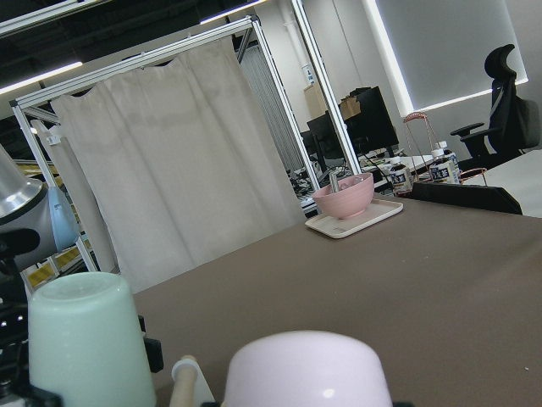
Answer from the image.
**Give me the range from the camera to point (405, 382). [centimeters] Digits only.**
43.4

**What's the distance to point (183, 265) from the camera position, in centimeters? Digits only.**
189.1

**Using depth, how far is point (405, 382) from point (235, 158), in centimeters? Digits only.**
158.0

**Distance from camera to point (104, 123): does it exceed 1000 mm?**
Yes

